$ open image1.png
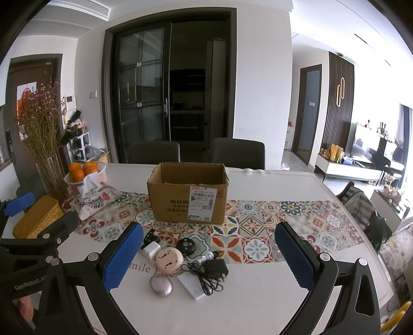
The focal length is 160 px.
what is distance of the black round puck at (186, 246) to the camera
about 39.7 cm
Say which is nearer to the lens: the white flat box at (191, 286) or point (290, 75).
the white flat box at (191, 286)
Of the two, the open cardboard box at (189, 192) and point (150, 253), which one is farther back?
the open cardboard box at (189, 192)
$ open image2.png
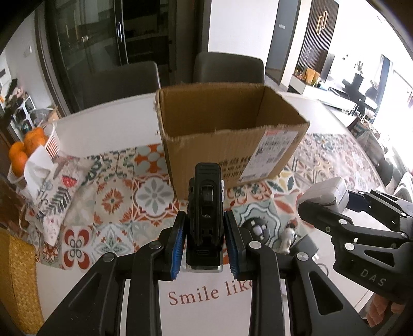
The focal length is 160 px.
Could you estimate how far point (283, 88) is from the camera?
about 240.3 cm
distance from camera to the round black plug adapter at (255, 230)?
about 24.3 cm
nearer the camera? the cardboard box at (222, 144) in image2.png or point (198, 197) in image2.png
point (198, 197) in image2.png
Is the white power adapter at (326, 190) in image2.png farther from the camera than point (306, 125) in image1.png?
no
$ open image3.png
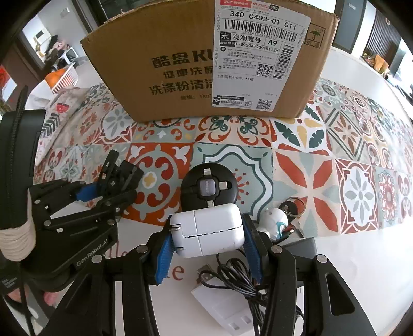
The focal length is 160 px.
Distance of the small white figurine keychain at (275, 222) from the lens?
about 12.4 cm
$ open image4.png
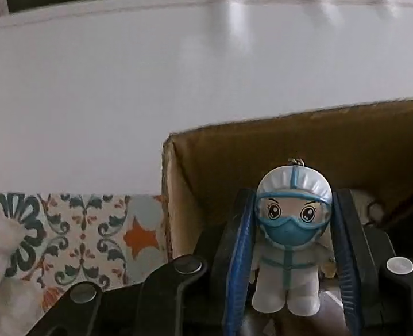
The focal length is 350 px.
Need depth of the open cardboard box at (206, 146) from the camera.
about 19.8 cm
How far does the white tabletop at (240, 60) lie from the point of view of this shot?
about 39.7 cm
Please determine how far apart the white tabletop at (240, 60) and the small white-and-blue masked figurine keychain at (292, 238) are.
about 32.4 cm
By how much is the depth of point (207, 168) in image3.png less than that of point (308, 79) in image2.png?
165.0 cm
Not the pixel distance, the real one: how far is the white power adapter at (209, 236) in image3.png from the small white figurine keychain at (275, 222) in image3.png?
about 6.7 cm
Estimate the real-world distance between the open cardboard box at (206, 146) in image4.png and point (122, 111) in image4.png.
about 21.5 cm
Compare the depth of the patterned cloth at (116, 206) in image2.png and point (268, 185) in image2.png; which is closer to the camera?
the patterned cloth at (116, 206) in image2.png
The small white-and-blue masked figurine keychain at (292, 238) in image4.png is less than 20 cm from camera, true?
yes
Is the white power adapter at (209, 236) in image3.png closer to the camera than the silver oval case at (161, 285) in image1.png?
yes
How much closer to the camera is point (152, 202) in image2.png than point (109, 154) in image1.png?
151.5 cm
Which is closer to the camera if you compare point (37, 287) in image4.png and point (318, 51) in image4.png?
point (37, 287) in image4.png
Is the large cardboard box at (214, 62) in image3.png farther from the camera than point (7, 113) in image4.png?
no
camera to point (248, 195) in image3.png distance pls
about 16.0 cm
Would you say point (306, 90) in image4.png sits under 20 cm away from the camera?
no
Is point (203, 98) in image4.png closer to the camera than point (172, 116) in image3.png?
no
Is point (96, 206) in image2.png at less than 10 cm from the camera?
no
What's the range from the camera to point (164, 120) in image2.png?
about 29.7 cm
